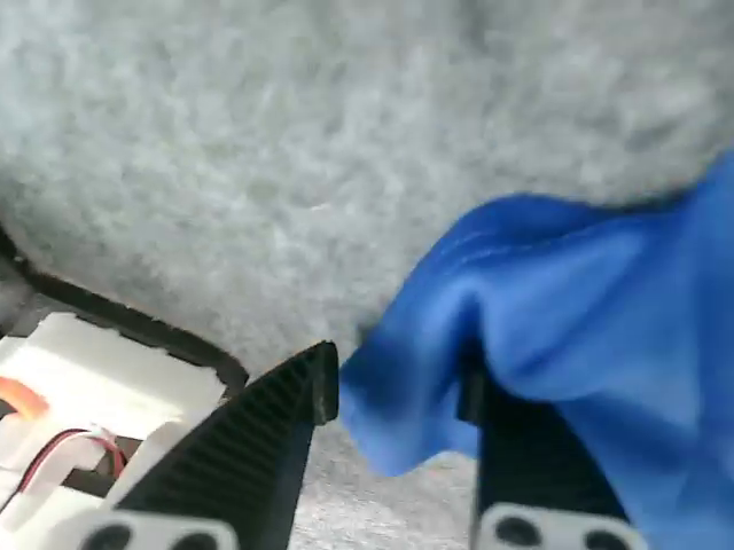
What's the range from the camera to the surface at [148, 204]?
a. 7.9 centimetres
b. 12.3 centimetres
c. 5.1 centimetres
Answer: b. 12.3 centimetres
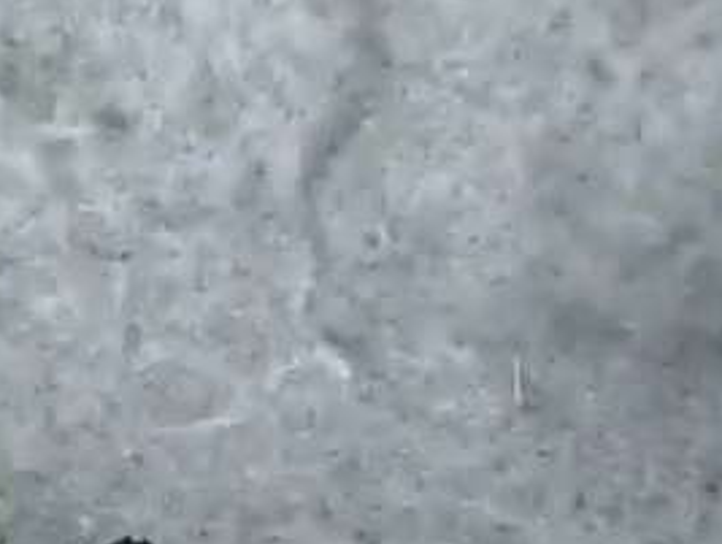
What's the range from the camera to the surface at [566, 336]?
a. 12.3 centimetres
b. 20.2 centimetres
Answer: b. 20.2 centimetres
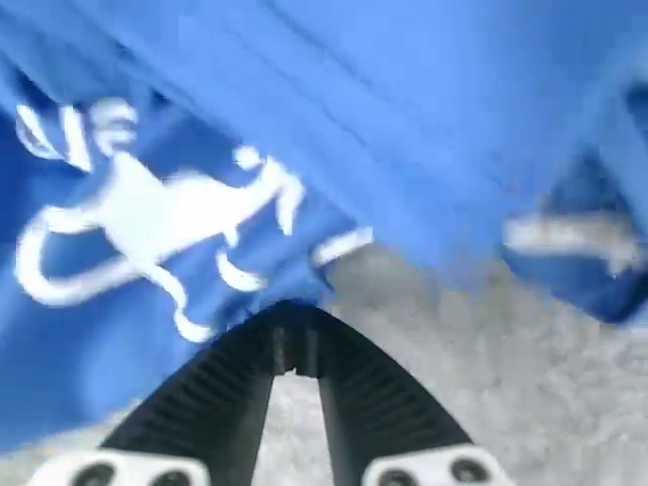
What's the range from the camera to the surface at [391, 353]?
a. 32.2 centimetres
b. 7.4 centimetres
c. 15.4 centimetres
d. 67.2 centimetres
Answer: c. 15.4 centimetres
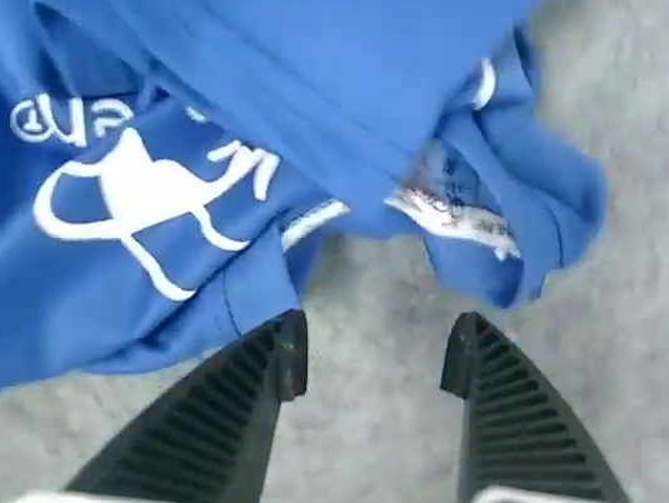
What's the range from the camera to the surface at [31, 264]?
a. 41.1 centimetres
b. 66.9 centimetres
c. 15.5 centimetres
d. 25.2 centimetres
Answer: c. 15.5 centimetres
